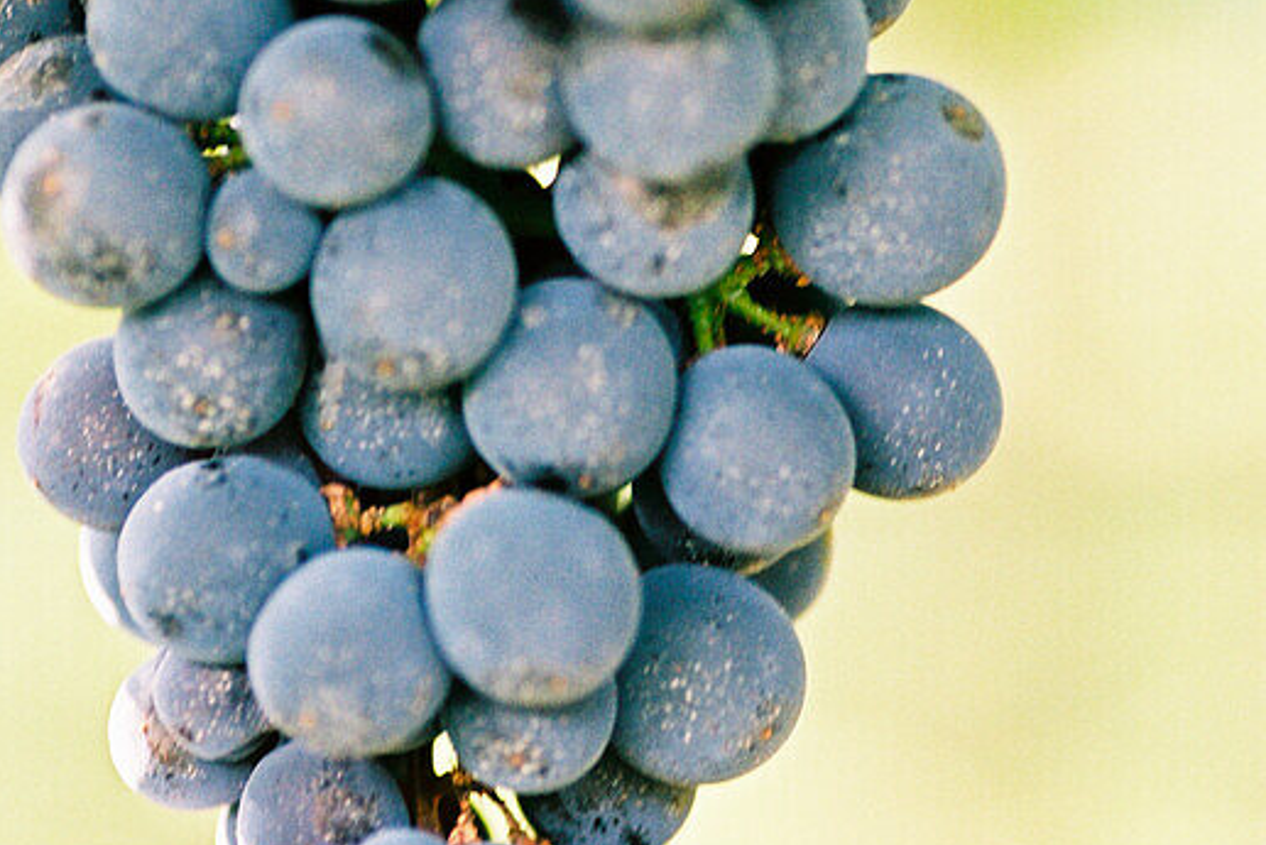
> How far does the camera sit from the grape cluster at (495, 199)? (Unit: metres) No need to be exact. Just the number.
0.21
> Would the grape at (892, 194) go between two walls 0.03 metres apart? Yes or no?
yes
> How far does the camera sit from the grape at (892, 194)? (Unit: metres) No need to be exact. Just the number.
0.20
